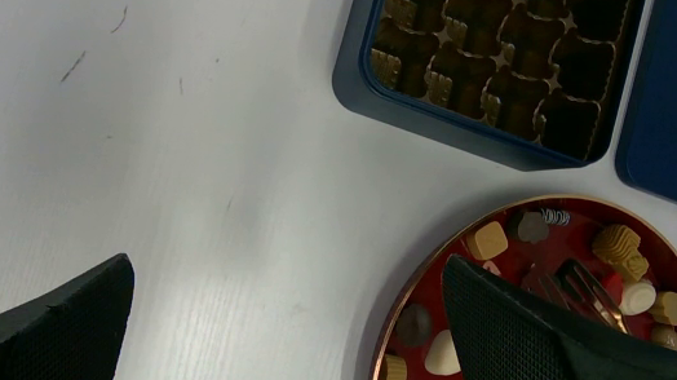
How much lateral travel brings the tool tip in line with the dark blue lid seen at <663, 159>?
12.1 inches to the right
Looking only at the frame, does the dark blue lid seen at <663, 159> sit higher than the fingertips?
Yes
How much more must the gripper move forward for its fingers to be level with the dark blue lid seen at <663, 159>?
About 8.4 inches
